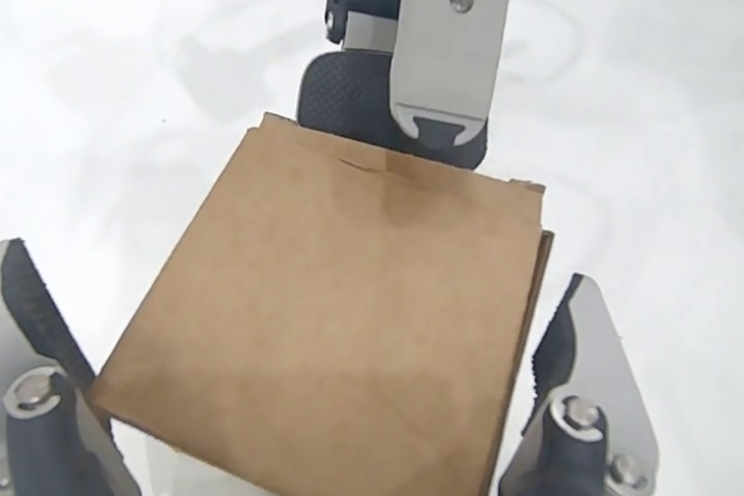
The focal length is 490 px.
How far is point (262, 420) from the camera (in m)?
0.095
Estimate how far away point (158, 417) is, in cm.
9.6
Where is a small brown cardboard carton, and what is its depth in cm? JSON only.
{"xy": [327, 320], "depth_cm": 10.5}
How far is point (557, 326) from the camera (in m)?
0.106
